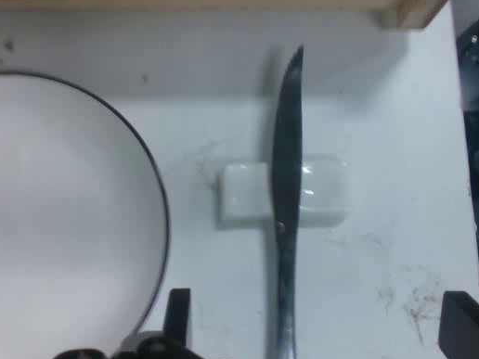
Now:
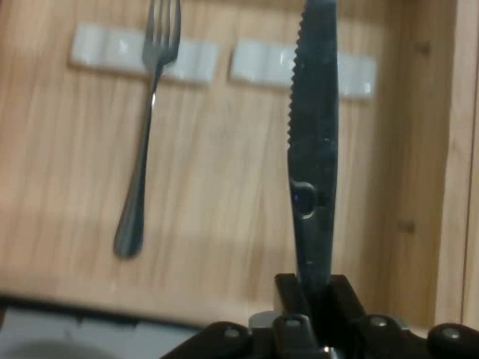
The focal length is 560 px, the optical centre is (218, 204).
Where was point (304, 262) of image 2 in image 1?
moved
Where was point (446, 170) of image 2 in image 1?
out of view
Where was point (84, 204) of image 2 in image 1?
out of view
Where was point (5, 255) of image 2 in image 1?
out of view
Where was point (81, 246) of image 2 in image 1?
out of view
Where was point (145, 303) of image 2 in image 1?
out of view
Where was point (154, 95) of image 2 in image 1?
out of view
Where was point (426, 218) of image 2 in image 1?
out of view
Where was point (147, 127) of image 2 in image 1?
out of view
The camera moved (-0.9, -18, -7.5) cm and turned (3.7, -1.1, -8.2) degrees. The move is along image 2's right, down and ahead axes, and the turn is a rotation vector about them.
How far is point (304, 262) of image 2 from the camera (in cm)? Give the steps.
Same point in image 1: it moved, so can't triangulate
Depth ≈ 17.2 cm
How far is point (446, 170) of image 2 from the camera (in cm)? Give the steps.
Same point in image 1: out of view, so can't triangulate
Depth ≈ 34.9 cm
